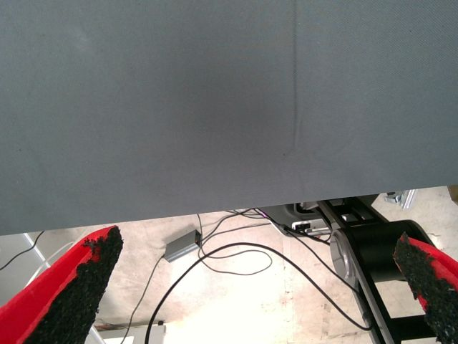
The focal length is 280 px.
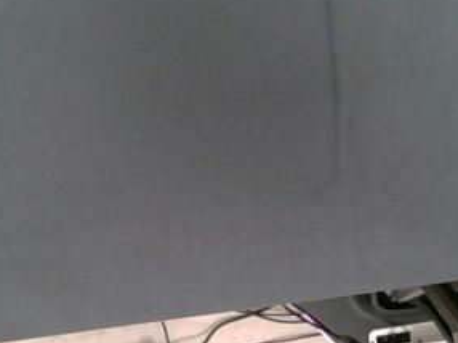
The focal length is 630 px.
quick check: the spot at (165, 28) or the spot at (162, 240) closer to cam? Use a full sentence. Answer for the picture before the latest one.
Comparing how far the spot at (165, 28) and the spot at (162, 240) are from the camera, the nearer is the spot at (165, 28).
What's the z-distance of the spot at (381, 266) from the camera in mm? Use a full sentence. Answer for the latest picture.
The camera depth at the spot at (381, 266) is 310 millimeters.
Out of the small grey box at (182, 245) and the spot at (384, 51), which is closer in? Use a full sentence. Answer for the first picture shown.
From the camera's viewpoint, the closer of the small grey box at (182, 245) and the spot at (384, 51) is the spot at (384, 51).
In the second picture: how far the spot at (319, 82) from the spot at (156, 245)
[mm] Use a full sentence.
A straight line from the spot at (319, 82) to the spot at (156, 245) would be 108 millimeters long.
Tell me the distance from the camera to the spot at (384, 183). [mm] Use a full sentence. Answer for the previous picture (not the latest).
The image puts the spot at (384, 183) at a depth of 313 millimeters.
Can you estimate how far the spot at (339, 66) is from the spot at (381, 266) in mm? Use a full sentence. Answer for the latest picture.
The estimated distance from the spot at (339, 66) to the spot at (381, 266) is 107 millimeters.
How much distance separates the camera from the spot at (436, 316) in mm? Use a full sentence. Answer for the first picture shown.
The distance from the camera to the spot at (436, 316) is 75 millimeters.
